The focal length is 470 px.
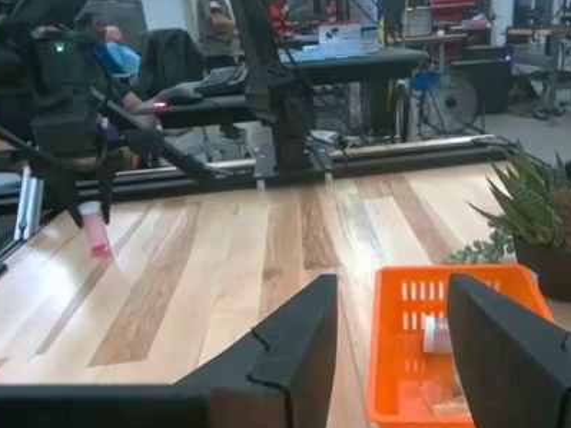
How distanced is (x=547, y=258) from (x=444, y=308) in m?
0.097

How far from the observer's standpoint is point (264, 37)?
26.05 inches

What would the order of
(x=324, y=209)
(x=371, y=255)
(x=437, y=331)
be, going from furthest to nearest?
(x=324, y=209)
(x=371, y=255)
(x=437, y=331)

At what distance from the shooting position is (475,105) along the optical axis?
329.4 centimetres

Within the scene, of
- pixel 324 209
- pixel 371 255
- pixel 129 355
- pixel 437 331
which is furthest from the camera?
pixel 324 209

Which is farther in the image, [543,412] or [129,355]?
[129,355]

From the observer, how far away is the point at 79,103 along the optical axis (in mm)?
519

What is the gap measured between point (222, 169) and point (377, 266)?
398mm

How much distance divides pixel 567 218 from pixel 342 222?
294 millimetres

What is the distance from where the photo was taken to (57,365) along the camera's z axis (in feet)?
1.327

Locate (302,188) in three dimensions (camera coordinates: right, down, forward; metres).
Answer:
(0.029, -0.040, 0.728)

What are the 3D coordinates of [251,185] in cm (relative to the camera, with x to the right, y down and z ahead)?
(-5.2, -4.6, 76.2)

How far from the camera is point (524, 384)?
0.066 meters

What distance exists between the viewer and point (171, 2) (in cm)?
347.6

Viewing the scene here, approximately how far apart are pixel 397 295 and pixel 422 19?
11.147 ft

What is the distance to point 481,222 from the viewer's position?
0.541 meters

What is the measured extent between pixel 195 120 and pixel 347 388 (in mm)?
1128

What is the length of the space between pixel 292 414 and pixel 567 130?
12.581 feet

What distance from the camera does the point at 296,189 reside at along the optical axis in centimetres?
72.5

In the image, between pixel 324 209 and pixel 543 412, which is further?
pixel 324 209

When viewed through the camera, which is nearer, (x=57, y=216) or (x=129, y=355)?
(x=129, y=355)

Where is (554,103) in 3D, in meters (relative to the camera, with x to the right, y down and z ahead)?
(2.113, -0.868, 3.382)

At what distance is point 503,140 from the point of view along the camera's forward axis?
0.796 m
